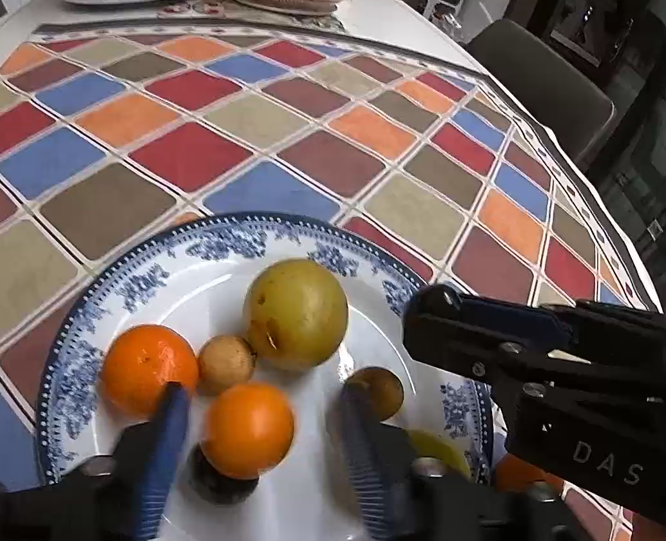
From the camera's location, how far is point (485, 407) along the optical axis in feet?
0.632

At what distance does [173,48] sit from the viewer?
37.0 cm

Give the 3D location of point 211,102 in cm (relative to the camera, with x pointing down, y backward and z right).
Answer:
(-14.8, -31.2, -10.0)

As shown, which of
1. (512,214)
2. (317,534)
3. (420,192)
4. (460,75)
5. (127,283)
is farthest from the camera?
(460,75)

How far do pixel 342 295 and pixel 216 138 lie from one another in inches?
7.02

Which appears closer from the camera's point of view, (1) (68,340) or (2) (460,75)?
(1) (68,340)

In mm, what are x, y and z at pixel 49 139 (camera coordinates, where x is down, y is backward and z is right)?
(-107, -237, -213)

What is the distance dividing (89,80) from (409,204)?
0.317 meters

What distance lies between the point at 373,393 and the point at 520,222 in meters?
0.254

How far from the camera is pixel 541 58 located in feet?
2.031

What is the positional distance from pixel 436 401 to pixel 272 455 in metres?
0.107

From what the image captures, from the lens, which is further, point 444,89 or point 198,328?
point 444,89

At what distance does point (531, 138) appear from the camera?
498mm

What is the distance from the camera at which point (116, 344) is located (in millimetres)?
136

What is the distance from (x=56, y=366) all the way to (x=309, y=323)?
0.114 m

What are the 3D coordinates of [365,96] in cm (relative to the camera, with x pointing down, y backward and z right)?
(-18.6, -39.6, 4.0)

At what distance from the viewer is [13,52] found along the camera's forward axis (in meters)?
0.310

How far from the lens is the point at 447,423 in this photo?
0.615 ft

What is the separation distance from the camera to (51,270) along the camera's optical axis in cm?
17.8

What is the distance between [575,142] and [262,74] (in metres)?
0.521

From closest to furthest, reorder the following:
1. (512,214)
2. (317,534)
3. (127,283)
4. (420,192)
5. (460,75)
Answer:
1. (317,534)
2. (127,283)
3. (420,192)
4. (512,214)
5. (460,75)

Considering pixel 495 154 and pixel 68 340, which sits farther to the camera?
pixel 495 154

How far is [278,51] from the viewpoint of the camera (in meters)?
0.420
